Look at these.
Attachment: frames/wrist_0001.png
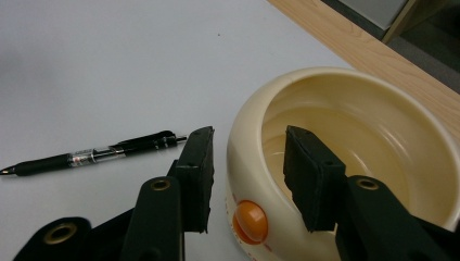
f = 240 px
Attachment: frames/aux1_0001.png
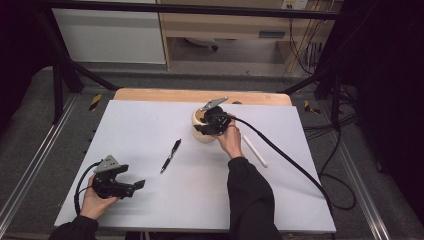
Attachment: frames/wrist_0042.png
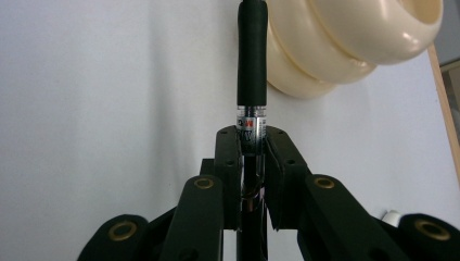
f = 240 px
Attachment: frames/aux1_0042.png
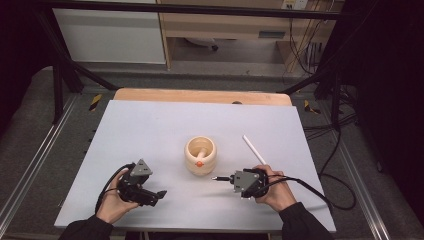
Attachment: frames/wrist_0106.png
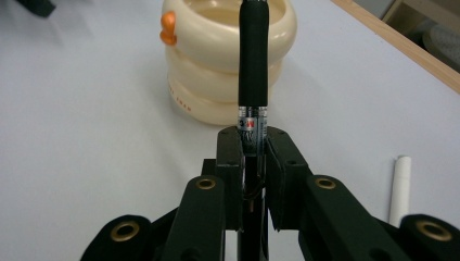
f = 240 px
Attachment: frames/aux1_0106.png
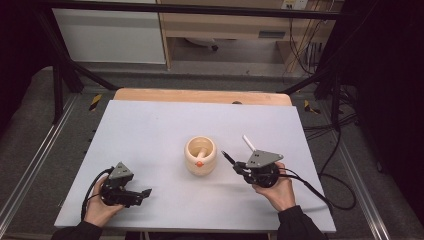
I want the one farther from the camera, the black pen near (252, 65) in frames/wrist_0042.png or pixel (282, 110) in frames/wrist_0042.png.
Pixel (282, 110) in frames/wrist_0042.png.
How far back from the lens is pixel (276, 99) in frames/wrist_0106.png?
10.1in.
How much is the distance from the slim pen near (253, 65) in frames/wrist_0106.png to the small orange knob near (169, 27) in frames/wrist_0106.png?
4.1in.
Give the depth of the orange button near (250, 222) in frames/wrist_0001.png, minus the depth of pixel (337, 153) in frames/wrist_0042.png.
-5.0in.
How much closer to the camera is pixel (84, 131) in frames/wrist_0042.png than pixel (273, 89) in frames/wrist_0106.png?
5.4in.
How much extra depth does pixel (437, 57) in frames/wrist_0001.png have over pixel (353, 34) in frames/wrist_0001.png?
34.5in.
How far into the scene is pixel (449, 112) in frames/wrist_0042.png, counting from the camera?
16.2in.
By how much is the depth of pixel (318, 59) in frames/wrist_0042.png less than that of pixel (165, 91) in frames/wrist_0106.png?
3.6in.
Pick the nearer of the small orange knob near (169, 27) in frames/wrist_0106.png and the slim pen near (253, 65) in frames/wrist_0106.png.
The slim pen.
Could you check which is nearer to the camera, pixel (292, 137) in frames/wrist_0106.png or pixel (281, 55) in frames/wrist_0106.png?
Pixel (281, 55) in frames/wrist_0106.png.
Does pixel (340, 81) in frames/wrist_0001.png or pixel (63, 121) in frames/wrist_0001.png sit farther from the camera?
Pixel (63, 121) in frames/wrist_0001.png.
